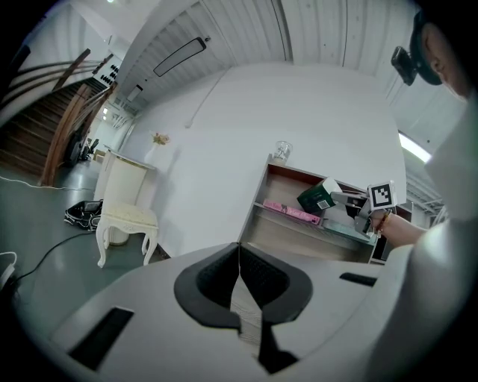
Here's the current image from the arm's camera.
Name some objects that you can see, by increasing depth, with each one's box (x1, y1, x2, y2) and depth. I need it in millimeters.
- pink box: [263, 199, 320, 225], 416 mm
- wooden shelf: [254, 202, 375, 248], 508 mm
- clear glass jar: [273, 141, 293, 165], 519 mm
- wooden shelf: [268, 163, 366, 192], 542 mm
- white vase: [143, 143, 158, 166], 840 mm
- dried yellow flower: [152, 133, 170, 145], 877 mm

